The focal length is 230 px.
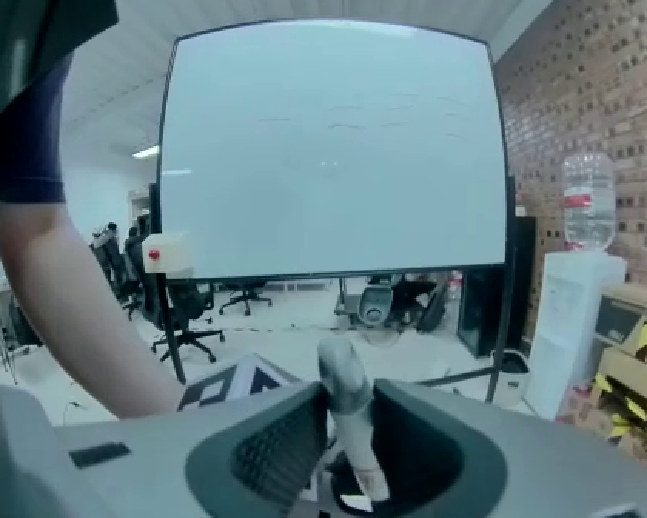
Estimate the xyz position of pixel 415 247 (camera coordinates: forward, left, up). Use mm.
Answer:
(700, -291, 37)

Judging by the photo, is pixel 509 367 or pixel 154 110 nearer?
pixel 509 367

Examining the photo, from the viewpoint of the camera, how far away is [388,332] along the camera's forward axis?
6.793 feet

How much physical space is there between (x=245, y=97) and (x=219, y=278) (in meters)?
0.59

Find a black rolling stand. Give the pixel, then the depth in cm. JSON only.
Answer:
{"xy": [336, 145], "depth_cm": 66.5}

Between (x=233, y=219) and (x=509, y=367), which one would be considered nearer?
(x=233, y=219)

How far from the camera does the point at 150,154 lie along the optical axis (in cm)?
354.9

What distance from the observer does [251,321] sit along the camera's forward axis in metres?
2.60

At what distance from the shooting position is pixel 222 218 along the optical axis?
700 millimetres

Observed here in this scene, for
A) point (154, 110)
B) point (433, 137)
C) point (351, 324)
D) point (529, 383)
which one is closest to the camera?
point (433, 137)

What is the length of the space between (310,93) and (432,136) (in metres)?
0.42

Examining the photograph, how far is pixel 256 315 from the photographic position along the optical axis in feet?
9.15

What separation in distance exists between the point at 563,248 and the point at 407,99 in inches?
54.31

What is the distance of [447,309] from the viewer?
6.407 feet

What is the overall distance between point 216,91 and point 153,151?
13.367 feet

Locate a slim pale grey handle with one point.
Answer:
[348, 418]

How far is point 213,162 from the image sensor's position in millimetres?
679

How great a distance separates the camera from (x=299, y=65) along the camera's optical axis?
24.83 inches

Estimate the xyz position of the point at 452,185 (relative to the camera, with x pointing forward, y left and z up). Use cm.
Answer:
(67.1, -41.8, 24.3)
